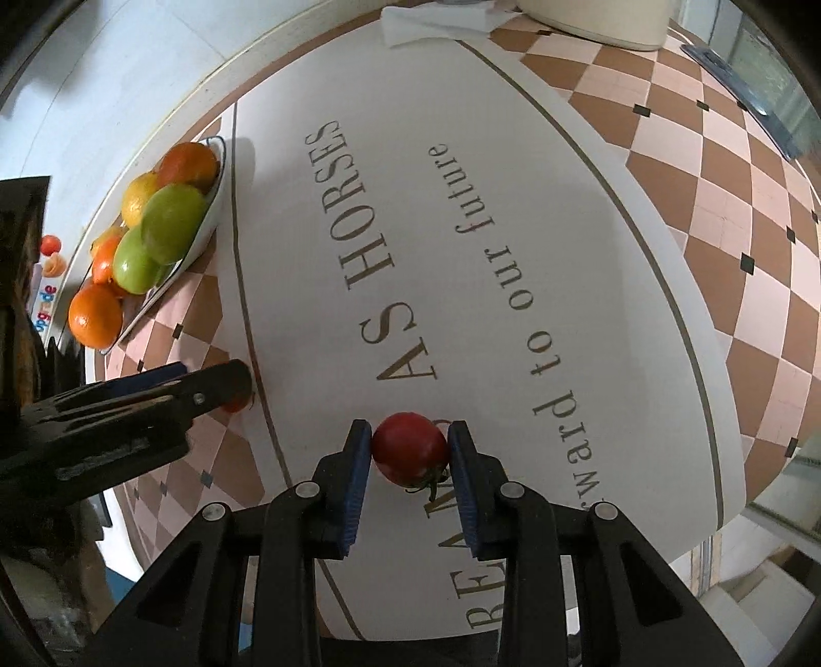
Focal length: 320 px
- Need depth of the fruit bowl at (209,226) from the camera. Answer in centimeters.
- approximately 18.9 centimeters
- What is the depth value of the green apple at (175,209) in centimeters?
- approximately 15.6 centimeters
- gripper aperture needed for the small red fruit at (409,450) in centimeters?
- approximately 3.0 centimeters
- What distance separates the orange at (189,163) from the small red fruit at (409,450) in centimeters?
- approximately 25.3 centimeters
